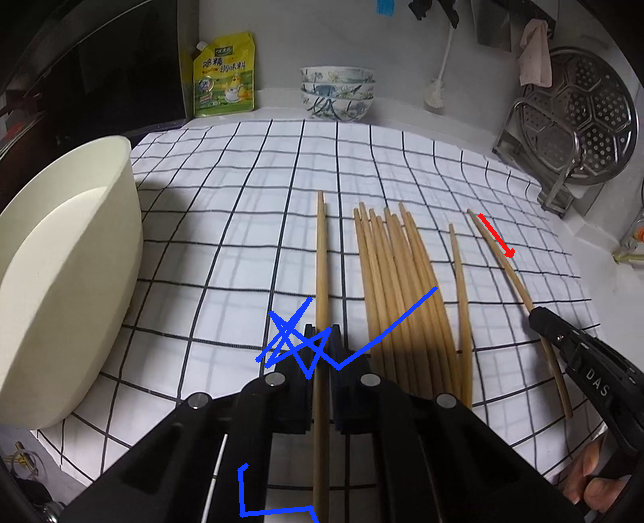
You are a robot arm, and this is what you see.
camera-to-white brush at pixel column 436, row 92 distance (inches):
13.8
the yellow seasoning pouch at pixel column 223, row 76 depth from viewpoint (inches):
13.0
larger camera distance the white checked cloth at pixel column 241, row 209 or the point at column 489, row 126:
point at column 489, row 126
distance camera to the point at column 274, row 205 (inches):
8.2
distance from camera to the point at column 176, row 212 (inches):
7.7
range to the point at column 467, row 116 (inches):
15.2
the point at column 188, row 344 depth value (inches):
5.0
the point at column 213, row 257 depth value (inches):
6.7
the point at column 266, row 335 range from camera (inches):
5.4
